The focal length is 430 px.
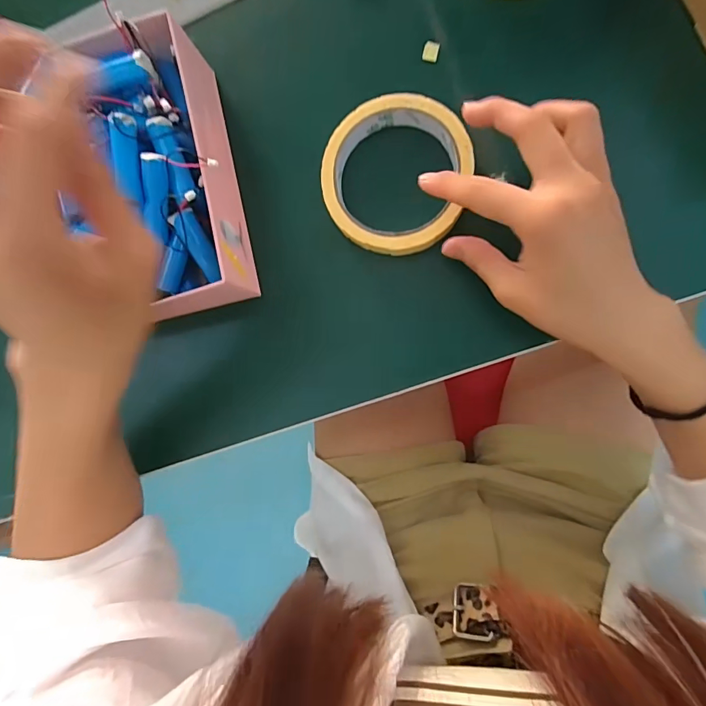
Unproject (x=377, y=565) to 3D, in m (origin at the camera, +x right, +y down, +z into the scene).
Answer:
(0.020, 0.180, 0.365)

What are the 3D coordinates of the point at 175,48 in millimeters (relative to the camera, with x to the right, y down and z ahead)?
(-102, -174, 246)

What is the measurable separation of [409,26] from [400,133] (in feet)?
0.22

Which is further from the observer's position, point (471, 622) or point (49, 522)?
point (471, 622)

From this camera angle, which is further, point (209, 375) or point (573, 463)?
point (573, 463)

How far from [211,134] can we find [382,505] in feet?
1.11

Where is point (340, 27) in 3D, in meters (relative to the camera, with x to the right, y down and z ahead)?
(-0.009, -0.218, 0.288)

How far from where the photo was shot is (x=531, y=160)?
0.22 metres

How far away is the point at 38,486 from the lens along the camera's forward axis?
24.5 cm

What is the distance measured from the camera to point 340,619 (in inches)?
8.87

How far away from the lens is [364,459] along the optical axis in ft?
1.45

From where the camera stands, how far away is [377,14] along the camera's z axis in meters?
0.28

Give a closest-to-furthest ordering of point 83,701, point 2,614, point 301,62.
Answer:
point 83,701
point 2,614
point 301,62

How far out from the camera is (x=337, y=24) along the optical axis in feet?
0.94

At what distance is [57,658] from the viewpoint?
0.22 m

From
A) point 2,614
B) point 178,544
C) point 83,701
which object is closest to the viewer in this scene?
point 83,701

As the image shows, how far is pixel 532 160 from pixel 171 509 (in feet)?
1.80

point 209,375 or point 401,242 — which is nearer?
point 401,242

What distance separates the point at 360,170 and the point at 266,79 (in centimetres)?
8.8

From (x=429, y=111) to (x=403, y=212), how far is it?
64 mm

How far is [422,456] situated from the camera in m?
0.44

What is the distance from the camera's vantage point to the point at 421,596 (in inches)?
13.81

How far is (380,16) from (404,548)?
41.0 cm
